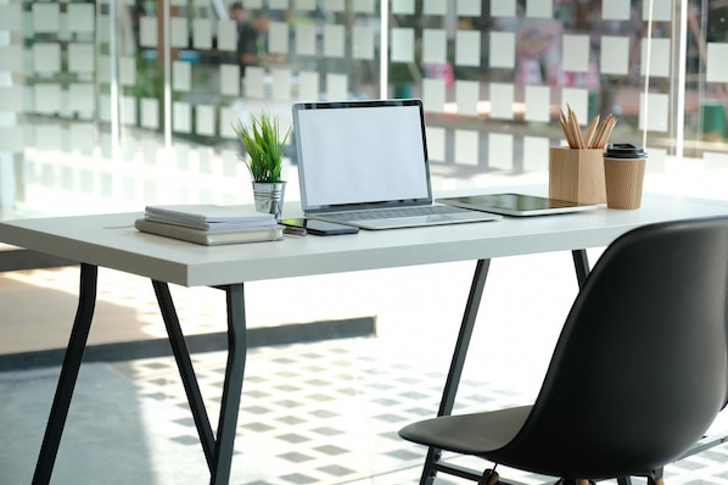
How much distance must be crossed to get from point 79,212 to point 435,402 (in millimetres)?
2016

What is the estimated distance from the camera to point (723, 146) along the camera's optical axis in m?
7.47

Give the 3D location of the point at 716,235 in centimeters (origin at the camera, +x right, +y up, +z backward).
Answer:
(51, 1, -274)

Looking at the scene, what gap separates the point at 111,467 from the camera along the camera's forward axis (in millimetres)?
5056

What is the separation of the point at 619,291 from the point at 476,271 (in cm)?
187

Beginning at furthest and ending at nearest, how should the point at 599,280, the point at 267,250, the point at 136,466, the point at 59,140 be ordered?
1. the point at 59,140
2. the point at 136,466
3. the point at 267,250
4. the point at 599,280

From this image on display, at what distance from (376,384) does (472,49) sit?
7.23ft

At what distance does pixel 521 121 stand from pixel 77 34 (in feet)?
6.47

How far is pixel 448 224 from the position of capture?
367cm

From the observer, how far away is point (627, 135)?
7.88m

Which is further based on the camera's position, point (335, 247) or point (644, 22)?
point (644, 22)

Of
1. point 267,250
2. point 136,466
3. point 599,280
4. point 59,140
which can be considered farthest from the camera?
point 59,140

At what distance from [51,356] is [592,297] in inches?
169

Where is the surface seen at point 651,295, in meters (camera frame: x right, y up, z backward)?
(0.41, -0.08, -2.69)

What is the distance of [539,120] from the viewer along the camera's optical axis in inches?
316

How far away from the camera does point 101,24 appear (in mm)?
7379

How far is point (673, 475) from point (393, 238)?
1903mm

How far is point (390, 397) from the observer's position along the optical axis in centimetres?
616

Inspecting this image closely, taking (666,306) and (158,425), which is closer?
(666,306)

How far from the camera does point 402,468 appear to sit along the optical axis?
5.09 m

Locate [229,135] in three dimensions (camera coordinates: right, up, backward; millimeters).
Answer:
(-570, 451, -8030)

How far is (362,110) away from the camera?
3903 mm

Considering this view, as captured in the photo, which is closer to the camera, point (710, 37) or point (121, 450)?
point (121, 450)
